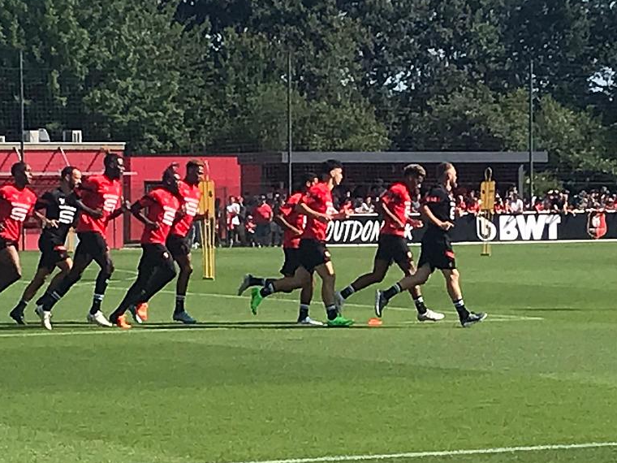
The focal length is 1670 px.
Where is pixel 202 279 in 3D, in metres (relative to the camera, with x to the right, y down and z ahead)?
(-2.07, 0.93, 32.55)

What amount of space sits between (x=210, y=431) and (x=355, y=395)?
7.33 feet

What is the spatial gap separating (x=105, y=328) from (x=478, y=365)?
603cm

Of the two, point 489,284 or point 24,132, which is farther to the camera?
point 24,132

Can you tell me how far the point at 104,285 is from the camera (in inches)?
779

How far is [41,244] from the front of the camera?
21.0m

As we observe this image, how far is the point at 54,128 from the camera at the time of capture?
227ft

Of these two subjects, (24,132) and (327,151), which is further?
(327,151)

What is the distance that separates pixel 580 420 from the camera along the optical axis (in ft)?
37.3

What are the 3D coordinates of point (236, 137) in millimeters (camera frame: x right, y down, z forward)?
(-3203, -4180, 74422)

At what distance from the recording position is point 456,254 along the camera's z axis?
45153 mm

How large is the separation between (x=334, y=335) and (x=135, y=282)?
2.93 m

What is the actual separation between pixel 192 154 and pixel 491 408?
60258mm

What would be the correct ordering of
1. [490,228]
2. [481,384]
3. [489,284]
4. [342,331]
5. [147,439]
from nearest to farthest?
[147,439] → [481,384] → [342,331] → [489,284] → [490,228]

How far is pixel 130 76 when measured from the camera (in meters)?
72.6

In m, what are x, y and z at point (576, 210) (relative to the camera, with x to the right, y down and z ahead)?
(9.45, -0.73, 58.91)

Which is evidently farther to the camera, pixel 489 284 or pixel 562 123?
pixel 562 123

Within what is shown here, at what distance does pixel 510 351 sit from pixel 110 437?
22.1 ft

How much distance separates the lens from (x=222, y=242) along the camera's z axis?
55825 mm

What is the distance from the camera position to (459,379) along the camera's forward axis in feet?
45.7

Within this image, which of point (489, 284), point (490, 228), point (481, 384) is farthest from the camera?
point (490, 228)

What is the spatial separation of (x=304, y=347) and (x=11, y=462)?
7.67 meters

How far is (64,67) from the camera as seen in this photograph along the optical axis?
233ft
